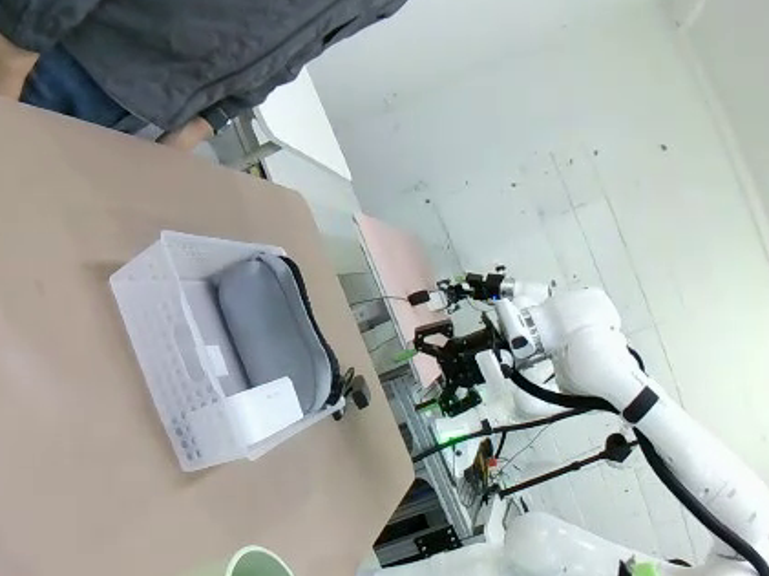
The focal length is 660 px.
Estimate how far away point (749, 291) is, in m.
2.952
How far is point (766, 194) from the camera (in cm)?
266.3
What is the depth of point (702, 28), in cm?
245.2
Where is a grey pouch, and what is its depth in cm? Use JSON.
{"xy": [256, 315], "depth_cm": 73.5}
